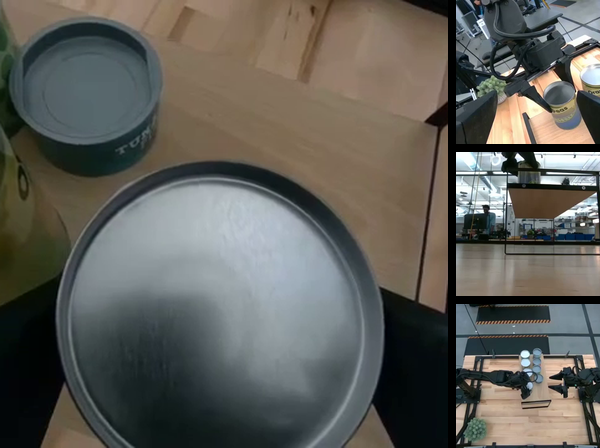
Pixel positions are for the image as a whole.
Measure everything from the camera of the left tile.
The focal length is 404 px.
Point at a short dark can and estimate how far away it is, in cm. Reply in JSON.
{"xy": [87, 92], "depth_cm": 18.1}
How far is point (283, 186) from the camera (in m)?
0.092
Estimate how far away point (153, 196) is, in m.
0.091
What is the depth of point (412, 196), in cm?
20.9
